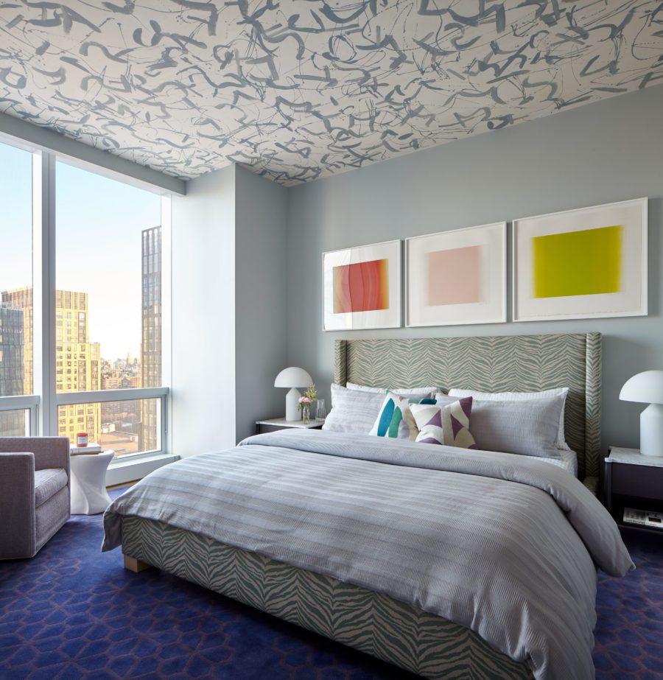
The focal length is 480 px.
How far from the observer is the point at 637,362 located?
3119 millimetres

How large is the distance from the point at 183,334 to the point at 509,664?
154 inches

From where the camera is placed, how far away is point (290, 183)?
4.77m

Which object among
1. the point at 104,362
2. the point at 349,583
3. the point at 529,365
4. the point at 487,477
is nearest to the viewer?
the point at 349,583

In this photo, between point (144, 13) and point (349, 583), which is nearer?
point (349, 583)

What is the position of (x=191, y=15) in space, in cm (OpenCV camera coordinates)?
(-70, -162, 238)

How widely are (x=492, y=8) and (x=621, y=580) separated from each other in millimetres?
2902

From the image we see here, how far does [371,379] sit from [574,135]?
2.39m

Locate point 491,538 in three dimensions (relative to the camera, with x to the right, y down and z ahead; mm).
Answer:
(527, 654, 1564)

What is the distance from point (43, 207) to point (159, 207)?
122 cm

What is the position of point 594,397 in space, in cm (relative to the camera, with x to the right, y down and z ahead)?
(174, 38, 314)

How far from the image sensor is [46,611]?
81.8 inches

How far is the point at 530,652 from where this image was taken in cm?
130

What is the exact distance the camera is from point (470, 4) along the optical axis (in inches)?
91.4

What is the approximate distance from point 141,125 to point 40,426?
2.39 metres

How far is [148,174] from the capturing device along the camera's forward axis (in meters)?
4.36

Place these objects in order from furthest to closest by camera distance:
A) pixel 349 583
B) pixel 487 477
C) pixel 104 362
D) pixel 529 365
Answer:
1. pixel 104 362
2. pixel 529 365
3. pixel 487 477
4. pixel 349 583

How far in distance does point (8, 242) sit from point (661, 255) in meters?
4.57

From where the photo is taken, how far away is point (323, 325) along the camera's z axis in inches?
180

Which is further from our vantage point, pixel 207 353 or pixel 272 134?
pixel 207 353

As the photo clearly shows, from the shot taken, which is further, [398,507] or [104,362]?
[104,362]

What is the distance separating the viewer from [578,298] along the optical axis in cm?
329

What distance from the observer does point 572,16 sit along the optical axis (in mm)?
2391
